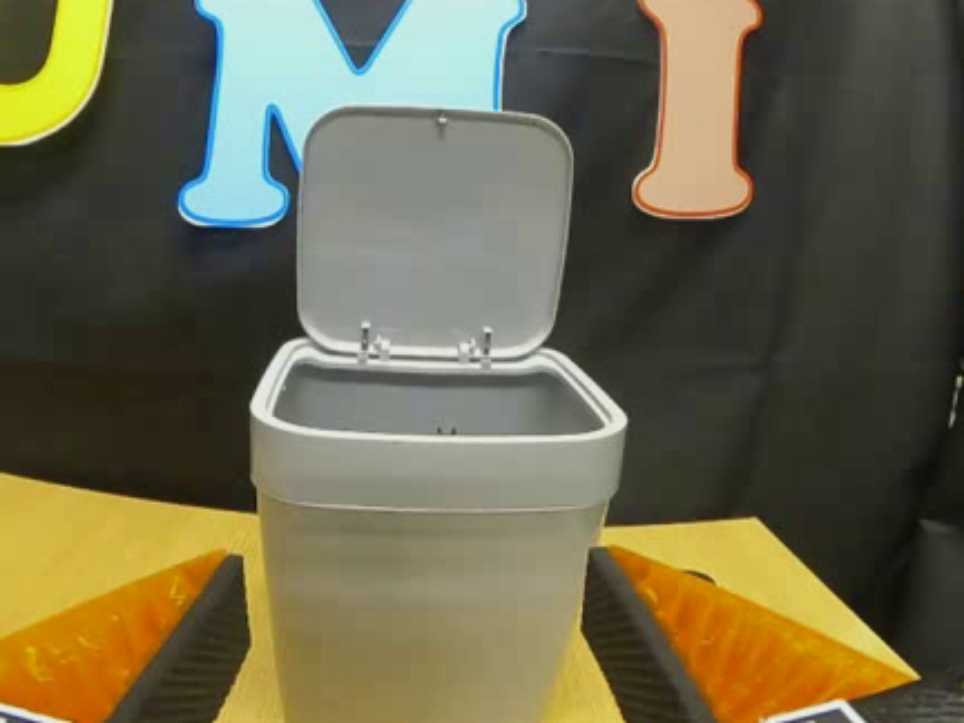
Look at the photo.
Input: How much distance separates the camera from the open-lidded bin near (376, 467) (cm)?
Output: 31.8 centimeters
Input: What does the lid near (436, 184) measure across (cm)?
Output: 19.1 centimeters
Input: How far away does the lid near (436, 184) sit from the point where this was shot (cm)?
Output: 48.5 centimeters
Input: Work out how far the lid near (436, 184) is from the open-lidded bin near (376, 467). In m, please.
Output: 0.239 meters
